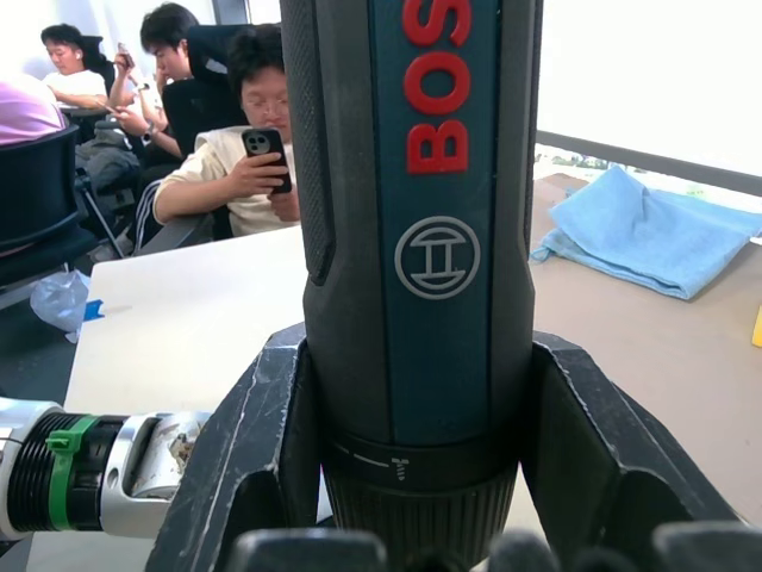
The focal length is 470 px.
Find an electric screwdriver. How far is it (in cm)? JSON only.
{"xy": [413, 92], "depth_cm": 5.8}
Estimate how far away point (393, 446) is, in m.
0.072
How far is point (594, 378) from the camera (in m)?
0.069
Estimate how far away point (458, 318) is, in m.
0.066
